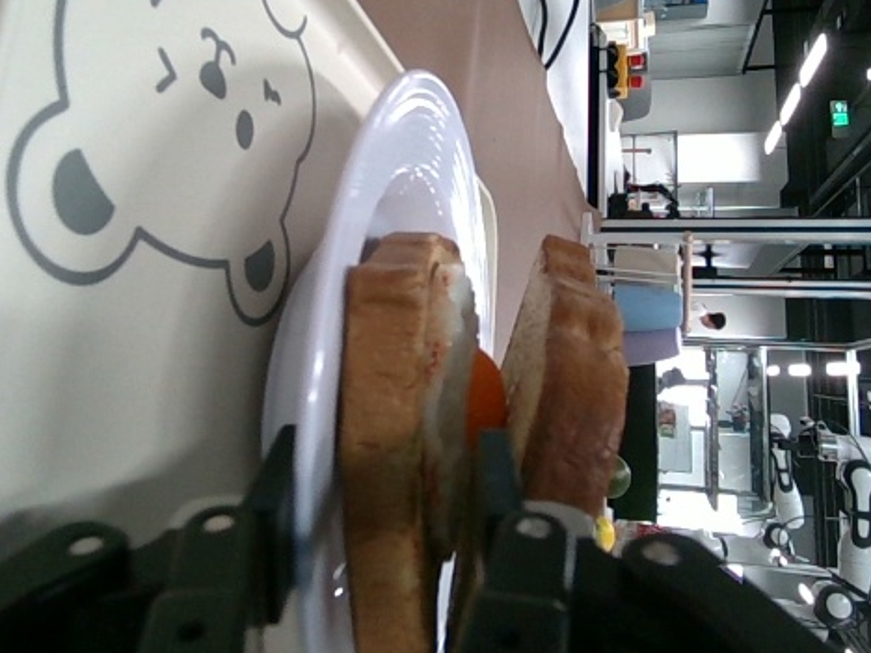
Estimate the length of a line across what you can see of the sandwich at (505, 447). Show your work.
Physical size ≈ 6.3 cm
Edges: (337, 445), (616, 449)
Apparent size = √((616 − 337)² + (449 − 445)²) = 279 px
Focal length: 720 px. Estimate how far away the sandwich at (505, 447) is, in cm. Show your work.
Depth = focal length × physical size / apparent size = 720 × 6.3 / 279 = 16.3 cm
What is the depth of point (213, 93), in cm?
18.3
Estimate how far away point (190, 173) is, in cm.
17.3
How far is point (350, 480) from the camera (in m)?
0.15
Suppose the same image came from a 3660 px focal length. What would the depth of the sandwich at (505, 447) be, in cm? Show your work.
Depth = focal length × physical size / apparent size = 3660 × 6.3 / 279 = 82.6 cm
